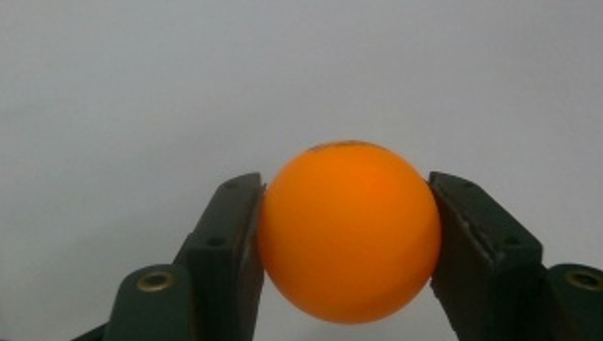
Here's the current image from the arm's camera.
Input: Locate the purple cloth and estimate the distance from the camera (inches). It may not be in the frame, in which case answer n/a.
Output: n/a
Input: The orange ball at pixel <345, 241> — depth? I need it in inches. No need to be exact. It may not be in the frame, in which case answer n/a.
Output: 3 inches
